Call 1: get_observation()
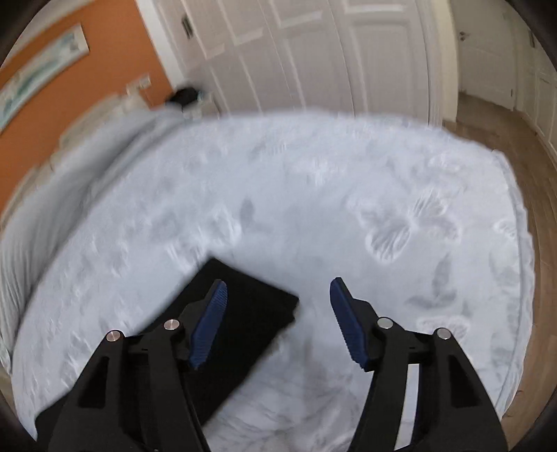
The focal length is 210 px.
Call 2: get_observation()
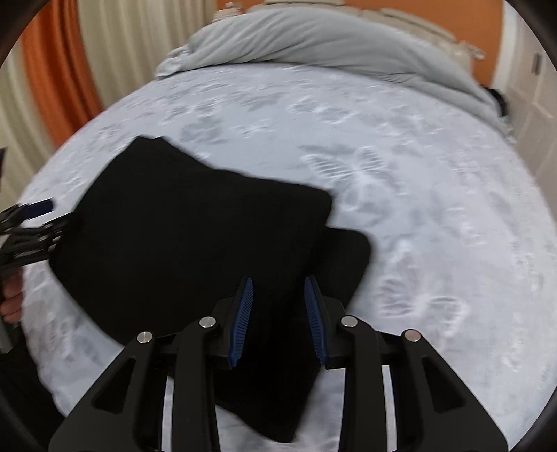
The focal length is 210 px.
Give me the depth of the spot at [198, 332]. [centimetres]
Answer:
6.9 centimeters
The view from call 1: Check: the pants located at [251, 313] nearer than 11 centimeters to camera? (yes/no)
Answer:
No
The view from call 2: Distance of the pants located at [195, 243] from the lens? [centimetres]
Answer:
15.6 centimeters
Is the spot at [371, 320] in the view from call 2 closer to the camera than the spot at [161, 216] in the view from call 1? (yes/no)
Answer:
Yes
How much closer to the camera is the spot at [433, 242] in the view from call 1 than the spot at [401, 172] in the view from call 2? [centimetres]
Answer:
8.1 centimeters
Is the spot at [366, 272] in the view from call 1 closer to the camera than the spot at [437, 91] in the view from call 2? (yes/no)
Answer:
Yes
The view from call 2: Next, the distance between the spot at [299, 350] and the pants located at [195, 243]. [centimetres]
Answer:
10.8 centimeters
